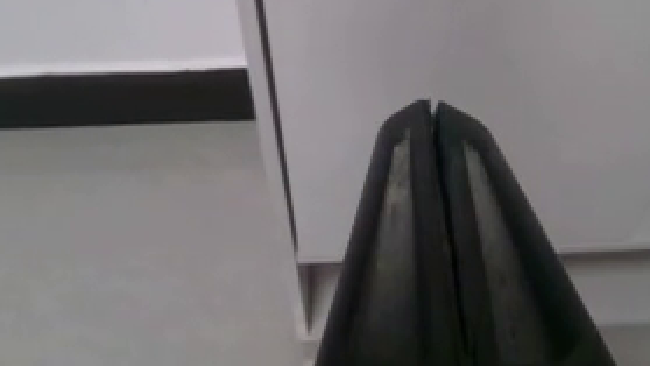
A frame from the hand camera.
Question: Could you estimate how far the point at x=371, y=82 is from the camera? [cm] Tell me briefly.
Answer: About 36.1 cm from the camera.

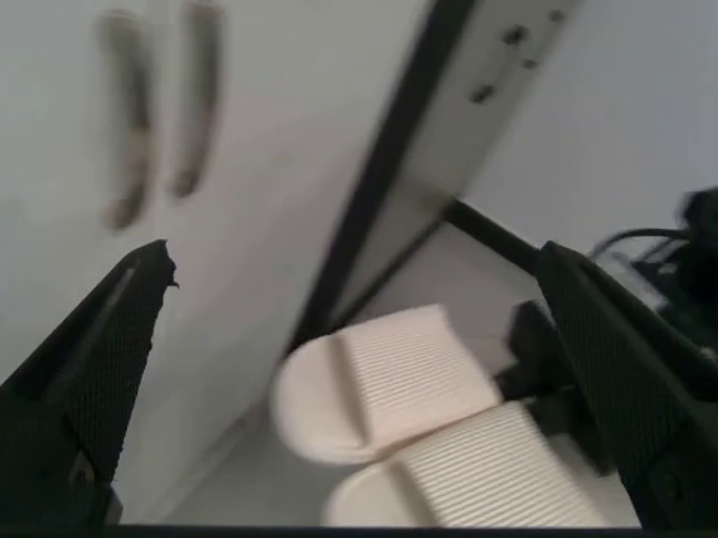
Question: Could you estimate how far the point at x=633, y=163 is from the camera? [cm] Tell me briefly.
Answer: About 109.3 cm from the camera.

